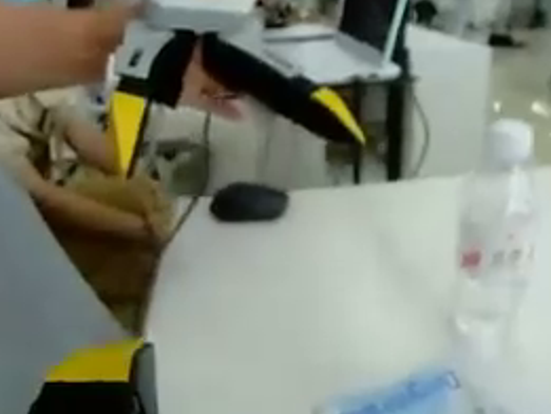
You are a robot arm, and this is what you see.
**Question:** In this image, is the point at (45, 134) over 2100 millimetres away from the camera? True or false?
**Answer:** False

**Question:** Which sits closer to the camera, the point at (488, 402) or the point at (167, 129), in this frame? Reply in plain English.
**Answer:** Of the point at (488, 402) and the point at (167, 129), the lower depth value goes to the point at (488, 402).

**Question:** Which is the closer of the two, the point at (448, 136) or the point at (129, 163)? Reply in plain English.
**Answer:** Comparing the point at (448, 136) with the point at (129, 163), the nearer to the camera is the point at (129, 163).

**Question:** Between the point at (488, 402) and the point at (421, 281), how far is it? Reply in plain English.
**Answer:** The point at (421, 281) and the point at (488, 402) are 164 millimetres apart.

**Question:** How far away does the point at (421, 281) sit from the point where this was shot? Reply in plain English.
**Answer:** The camera is separated from the point at (421, 281) by 413 millimetres.

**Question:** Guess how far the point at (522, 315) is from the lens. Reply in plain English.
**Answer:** From the lens, the point at (522, 315) is about 346 millimetres away.

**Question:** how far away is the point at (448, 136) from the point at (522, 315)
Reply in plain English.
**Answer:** The 3D distance between the point at (522, 315) and the point at (448, 136) comes to 1801 millimetres.

